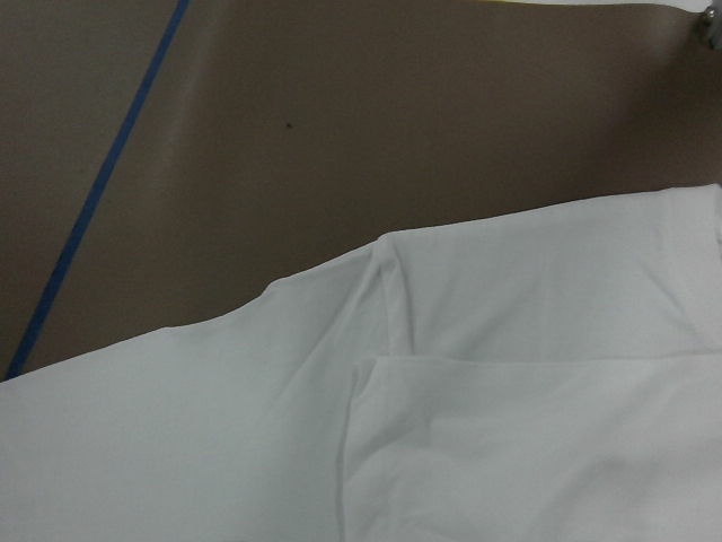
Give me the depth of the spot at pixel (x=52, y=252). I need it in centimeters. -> 34.1 cm
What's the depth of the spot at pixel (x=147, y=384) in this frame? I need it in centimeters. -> 29.8 cm
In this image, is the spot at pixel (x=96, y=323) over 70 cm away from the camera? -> no
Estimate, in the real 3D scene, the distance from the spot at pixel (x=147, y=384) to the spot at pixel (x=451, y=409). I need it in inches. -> 6.8 in
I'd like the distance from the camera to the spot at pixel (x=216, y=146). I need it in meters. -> 0.350 m
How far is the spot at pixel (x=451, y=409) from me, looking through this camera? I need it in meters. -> 0.269 m
